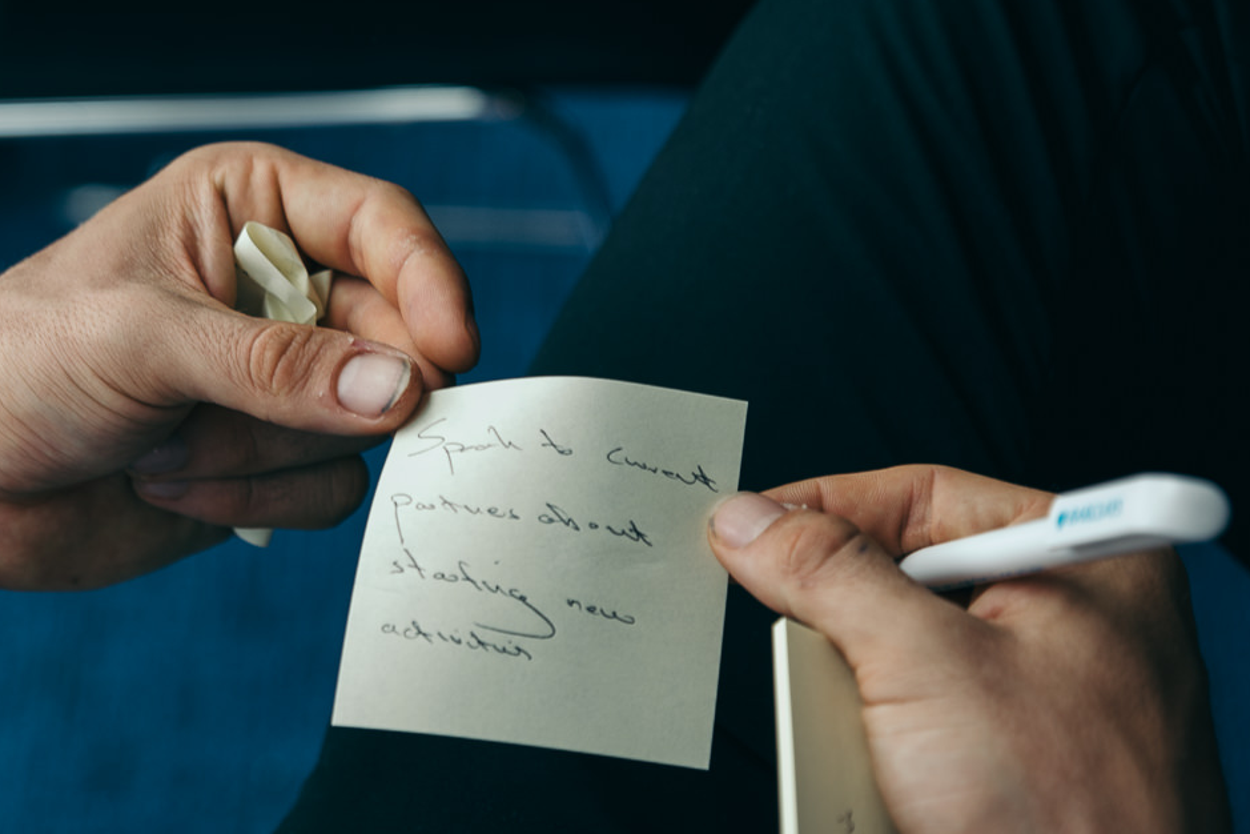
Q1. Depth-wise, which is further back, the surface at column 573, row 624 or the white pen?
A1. The surface at column 573, row 624.

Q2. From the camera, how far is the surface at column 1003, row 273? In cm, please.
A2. Approx. 54.1 cm.

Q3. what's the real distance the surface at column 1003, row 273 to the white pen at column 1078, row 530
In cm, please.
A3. Approx. 14.1 cm.

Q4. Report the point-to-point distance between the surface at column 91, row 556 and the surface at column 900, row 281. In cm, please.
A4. Approx. 24.3 cm.

